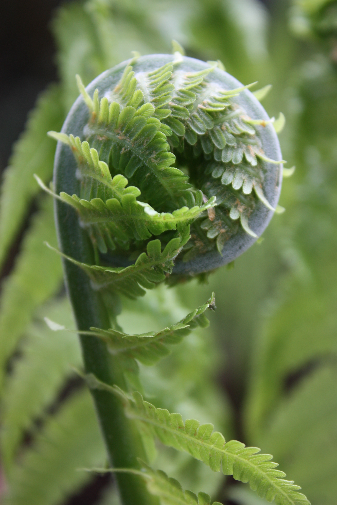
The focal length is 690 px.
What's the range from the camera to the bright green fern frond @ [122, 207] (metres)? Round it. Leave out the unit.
0.11
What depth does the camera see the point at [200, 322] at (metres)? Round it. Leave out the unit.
0.11
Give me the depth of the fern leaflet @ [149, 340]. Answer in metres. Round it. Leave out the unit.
0.12
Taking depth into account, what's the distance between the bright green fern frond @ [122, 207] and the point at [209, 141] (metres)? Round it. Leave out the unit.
0.02
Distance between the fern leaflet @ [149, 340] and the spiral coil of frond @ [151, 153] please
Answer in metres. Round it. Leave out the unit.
0.03
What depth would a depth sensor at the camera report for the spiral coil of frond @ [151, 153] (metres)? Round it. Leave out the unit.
0.11
